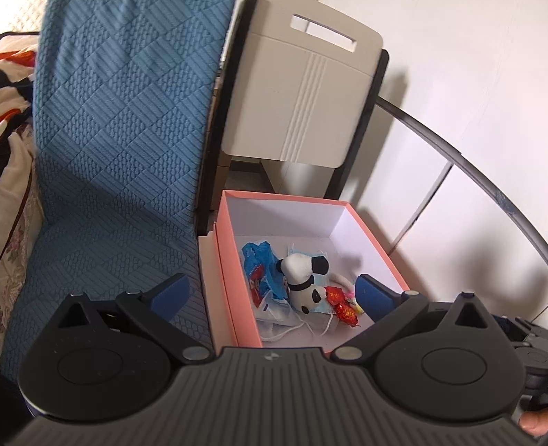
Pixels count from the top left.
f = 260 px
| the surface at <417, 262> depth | 53.9 cm |
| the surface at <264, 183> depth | 149.5 cm |
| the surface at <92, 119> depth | 35.7 cm |
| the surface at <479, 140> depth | 38.6 cm |
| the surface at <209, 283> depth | 47.5 cm |
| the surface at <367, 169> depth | 70.7 cm |
